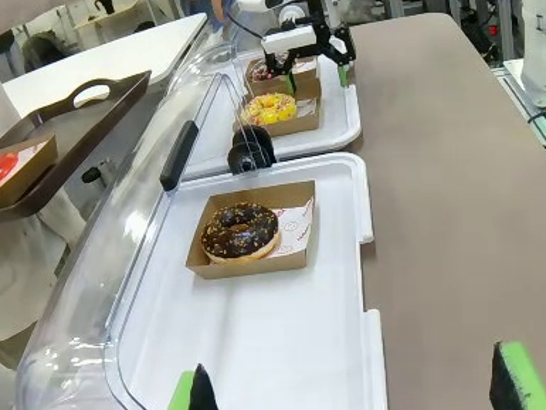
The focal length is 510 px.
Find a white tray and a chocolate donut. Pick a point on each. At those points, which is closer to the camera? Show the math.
White tray: at (285, 344), depth: about 48.3 cm
Chocolate donut: at (241, 231), depth: about 58.8 cm
Depths: 48.3 < 58.8
Closer: white tray
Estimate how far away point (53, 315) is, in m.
0.334
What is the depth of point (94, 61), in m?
1.585
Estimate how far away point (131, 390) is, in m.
0.477
